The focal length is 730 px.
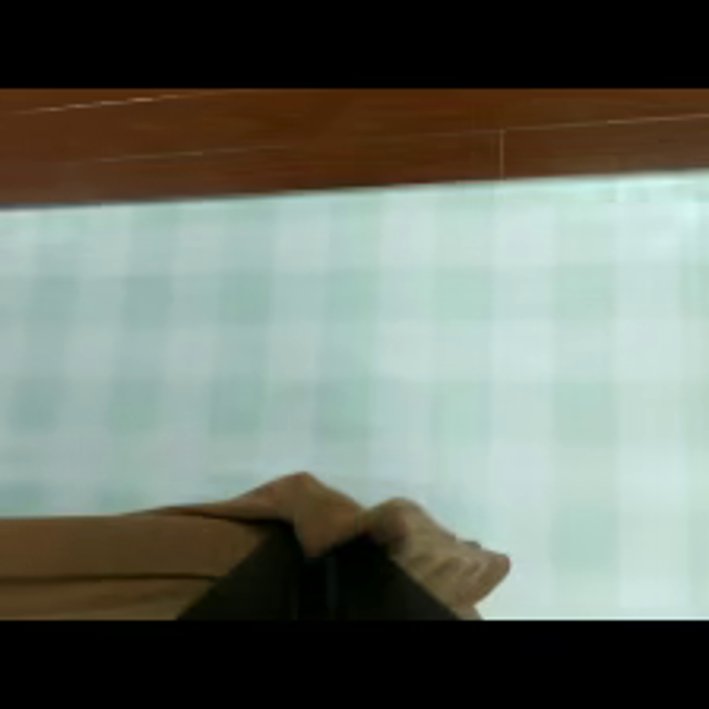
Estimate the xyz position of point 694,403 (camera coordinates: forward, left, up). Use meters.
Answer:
(0.458, -0.243, -0.006)

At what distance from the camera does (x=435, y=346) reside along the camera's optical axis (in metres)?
0.497

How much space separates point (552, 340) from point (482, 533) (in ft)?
0.445

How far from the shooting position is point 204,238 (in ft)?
1.802

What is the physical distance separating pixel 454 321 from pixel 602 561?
0.596 ft

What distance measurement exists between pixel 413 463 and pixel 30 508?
279mm

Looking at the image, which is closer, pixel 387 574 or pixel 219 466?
pixel 387 574

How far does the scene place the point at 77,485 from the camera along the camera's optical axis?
528 millimetres

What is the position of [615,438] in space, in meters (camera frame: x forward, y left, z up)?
(0.463, -0.196, -0.028)

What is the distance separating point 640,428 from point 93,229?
0.422 m

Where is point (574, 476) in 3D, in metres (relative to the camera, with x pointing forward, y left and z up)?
(0.466, -0.171, -0.053)

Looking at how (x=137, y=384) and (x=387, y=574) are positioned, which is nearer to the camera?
(x=387, y=574)

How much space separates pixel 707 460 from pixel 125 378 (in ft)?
1.299

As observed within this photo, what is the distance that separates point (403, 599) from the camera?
0.140m

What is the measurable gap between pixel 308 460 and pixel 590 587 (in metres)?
0.196

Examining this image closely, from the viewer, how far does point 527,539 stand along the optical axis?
465 mm

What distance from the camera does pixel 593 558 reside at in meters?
0.456

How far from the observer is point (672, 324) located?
1.537 ft

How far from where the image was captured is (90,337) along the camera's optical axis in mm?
550

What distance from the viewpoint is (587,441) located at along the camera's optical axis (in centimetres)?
46.6

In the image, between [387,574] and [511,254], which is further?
[511,254]
